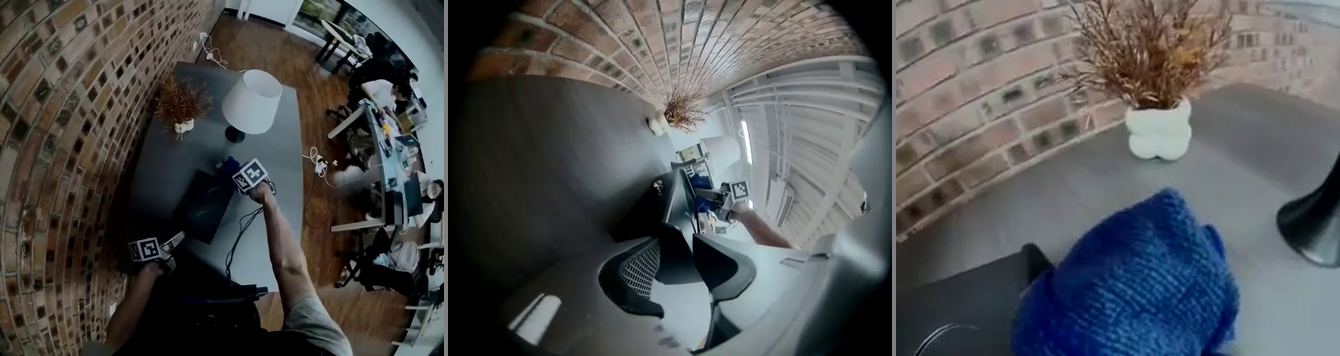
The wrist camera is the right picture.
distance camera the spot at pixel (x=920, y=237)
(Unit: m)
0.327 meters
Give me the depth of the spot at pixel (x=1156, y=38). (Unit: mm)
244 millimeters
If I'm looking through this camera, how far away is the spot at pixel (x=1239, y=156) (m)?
0.342 meters
